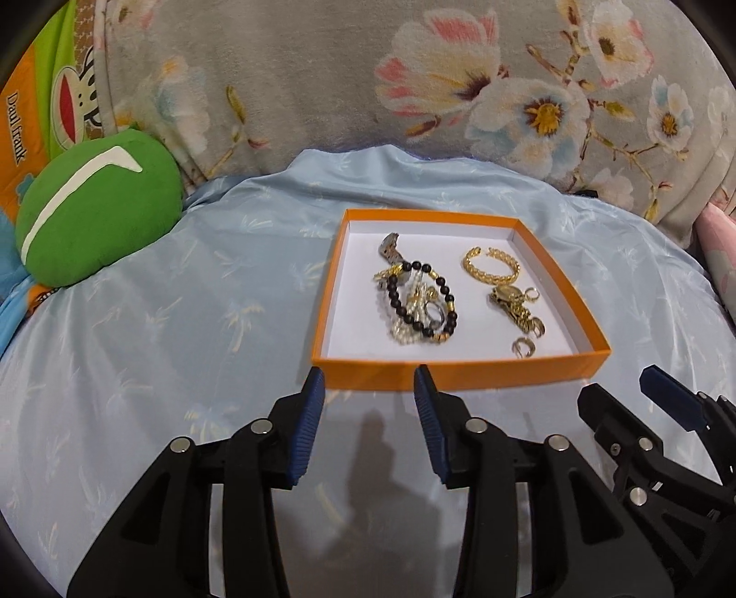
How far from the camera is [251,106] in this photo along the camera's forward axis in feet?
1.088

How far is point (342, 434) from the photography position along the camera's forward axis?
0.144 metres

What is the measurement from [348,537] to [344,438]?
0.057 meters

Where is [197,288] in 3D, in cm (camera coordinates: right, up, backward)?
(-16.5, 1.1, -23.8)

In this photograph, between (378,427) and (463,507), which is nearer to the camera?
(463,507)

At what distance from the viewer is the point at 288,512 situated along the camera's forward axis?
0.348 feet

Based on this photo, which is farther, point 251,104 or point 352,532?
point 251,104

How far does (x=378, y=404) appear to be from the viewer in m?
0.160

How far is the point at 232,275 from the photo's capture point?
0.825 feet

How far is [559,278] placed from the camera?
0.715 feet

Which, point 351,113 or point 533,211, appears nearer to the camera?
point 533,211

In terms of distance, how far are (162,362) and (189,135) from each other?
402 mm

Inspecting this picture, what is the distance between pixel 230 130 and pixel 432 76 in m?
0.324

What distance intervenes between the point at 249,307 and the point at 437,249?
19.6cm

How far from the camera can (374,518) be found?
10.6cm

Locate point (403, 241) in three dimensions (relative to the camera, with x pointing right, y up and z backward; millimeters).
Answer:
(38, 62, -303)

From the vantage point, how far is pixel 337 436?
0.469 ft

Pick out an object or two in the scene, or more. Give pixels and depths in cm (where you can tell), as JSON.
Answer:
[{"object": "silver watch", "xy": [390, 245], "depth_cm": 27.3}, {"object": "grey floral blanket", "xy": [321, 83], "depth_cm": 31.3}, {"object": "green plush cushion", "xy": [99, 207]}, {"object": "orange tray", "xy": [453, 369], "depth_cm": 14.9}, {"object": "light blue cloth", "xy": [183, 322], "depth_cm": 20.6}, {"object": "gold braided cuff", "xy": [492, 267], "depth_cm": 26.9}]
